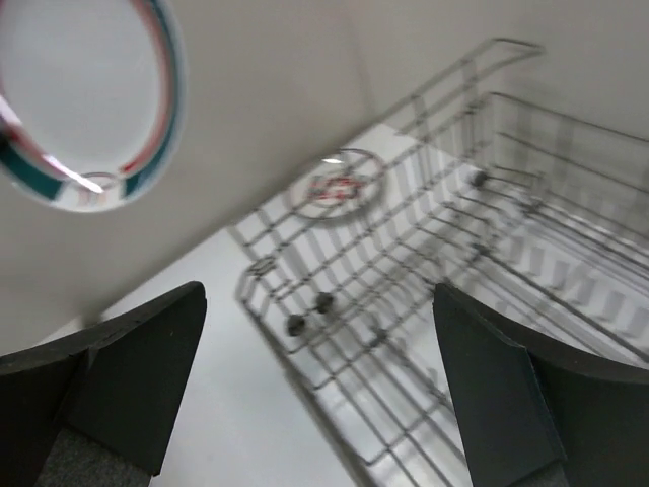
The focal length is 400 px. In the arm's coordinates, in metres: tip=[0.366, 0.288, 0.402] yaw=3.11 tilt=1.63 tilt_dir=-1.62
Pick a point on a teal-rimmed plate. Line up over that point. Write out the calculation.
Teal-rimmed plate: at (91, 91)
Going straight down, the gripper lands: below the image
Error right in the image ≈ -0.178 m
Error up in the image ≈ 0.201 m
Image right, in the arm's axes = (cos(yaw), sin(yaw)) = (cos(3.11), sin(3.11)) = (-1.000, 0.032)
Image up, in the arm's axes = (-sin(yaw), cos(yaw)) = (-0.032, -1.000)
Move = error right × image right + error up × image up = -0.178 × (-1.000, 0.032) + 0.201 × (-0.032, -1.000) = (0.172, -0.207) m
Target = tip + move = (0.366, 0.288) + (0.172, -0.207) = (0.538, 0.081) m
Length of the move = √(0.172² + (-0.207)²) = 0.269 m
Lined up already (within 0.02 m)? 0.269 ≥ 0.02, so no
